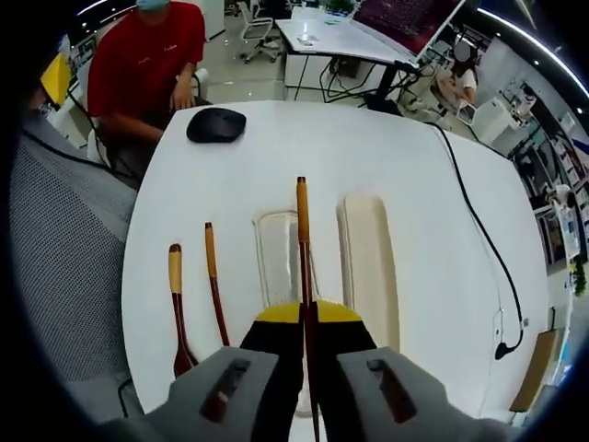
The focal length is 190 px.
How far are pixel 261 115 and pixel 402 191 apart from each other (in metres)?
0.25

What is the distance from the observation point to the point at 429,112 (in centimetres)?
161.0

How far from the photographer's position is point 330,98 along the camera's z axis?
163.8 centimetres

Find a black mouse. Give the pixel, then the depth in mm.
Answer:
[216, 124], 240 mm

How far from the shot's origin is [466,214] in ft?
0.86

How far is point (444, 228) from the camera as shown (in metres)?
0.24

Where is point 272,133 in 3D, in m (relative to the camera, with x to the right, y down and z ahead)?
(-0.049, -0.124, 0.275)

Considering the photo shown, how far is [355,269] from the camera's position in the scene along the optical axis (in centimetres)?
20.0

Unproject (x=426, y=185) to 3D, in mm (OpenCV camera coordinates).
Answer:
(199, -48, 273)

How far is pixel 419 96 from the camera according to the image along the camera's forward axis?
1.49 metres

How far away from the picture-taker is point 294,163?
0.25 meters

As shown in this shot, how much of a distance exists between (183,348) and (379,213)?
0.27 meters

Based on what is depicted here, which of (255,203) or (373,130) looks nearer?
(255,203)

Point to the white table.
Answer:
(433, 230)

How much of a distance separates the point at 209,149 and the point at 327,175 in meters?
0.17

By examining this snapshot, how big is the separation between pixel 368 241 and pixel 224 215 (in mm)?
168

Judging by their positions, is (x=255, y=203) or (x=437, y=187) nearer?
(x=255, y=203)

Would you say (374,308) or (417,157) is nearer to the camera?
(374,308)

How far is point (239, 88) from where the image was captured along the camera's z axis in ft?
5.17

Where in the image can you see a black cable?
[486, 236]
